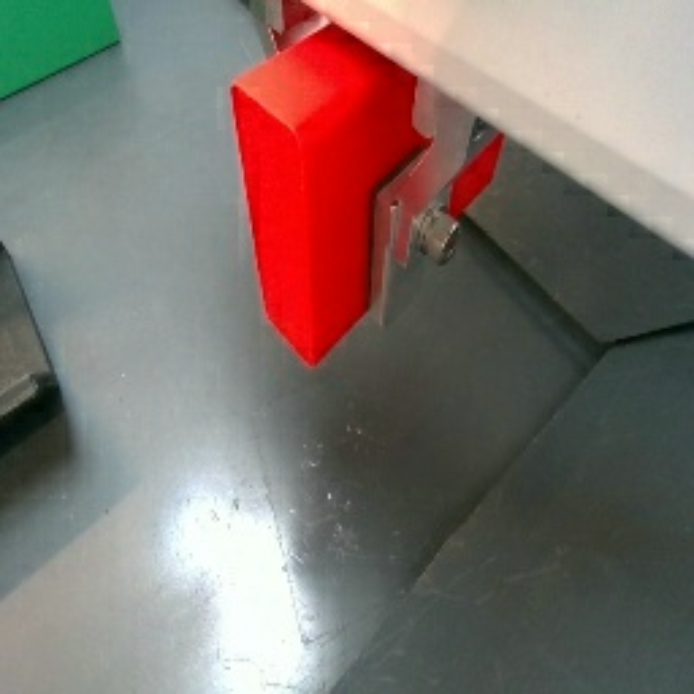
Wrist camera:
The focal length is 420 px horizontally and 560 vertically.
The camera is 17cm above the tabletop.
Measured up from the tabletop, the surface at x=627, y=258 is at 3cm.
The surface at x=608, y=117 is 13cm above the tabletop.
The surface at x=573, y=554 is 4cm above the tabletop.
